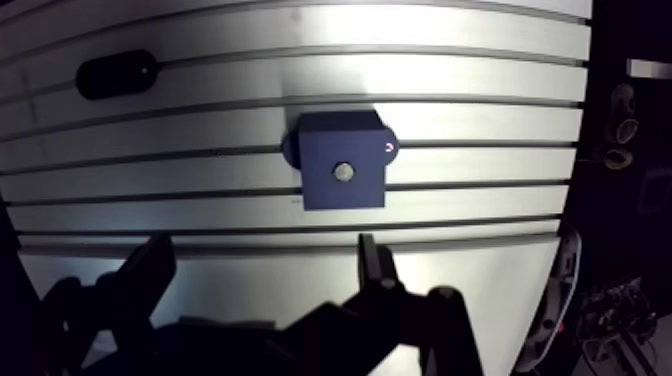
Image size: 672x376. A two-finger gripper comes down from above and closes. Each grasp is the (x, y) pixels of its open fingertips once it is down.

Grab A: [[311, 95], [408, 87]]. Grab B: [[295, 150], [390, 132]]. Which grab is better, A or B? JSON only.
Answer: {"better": "B", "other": "misses"}

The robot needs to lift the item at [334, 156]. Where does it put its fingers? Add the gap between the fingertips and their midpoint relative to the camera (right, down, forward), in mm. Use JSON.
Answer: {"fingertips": [[294, 161], [390, 157]], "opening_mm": 90, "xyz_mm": [10, -37, 358]}

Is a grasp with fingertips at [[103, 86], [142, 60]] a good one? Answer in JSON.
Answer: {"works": false, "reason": "too_narrow"}

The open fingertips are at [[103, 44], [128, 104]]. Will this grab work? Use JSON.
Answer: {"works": true}

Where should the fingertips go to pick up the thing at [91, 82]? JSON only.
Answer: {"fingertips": [[112, 44], [119, 104]]}

